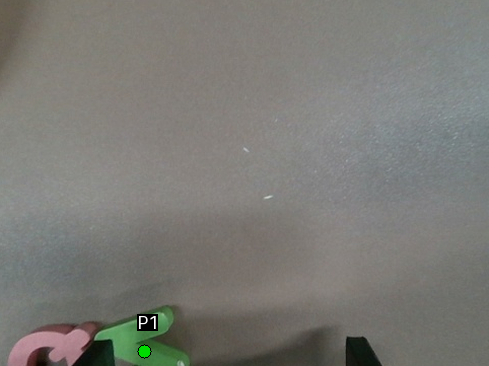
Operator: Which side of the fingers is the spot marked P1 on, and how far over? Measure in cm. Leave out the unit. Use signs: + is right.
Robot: -3.5
